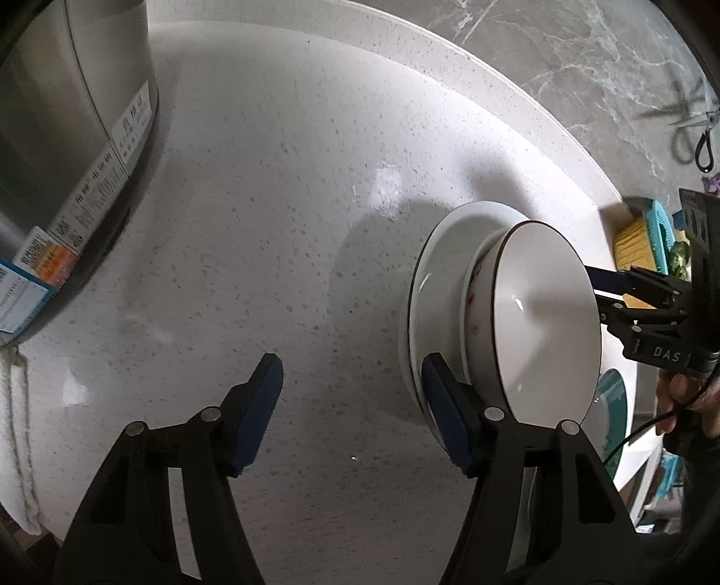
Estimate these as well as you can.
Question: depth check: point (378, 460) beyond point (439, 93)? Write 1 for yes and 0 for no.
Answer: 0

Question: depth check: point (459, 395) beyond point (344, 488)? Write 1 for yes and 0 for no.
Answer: 0

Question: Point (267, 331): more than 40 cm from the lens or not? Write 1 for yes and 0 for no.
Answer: 0

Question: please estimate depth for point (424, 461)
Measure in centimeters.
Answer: 19.1

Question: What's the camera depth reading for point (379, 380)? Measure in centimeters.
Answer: 19.7

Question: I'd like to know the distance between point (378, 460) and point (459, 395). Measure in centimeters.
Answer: 13.3

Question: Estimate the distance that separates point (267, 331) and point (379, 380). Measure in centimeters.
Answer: 8.7

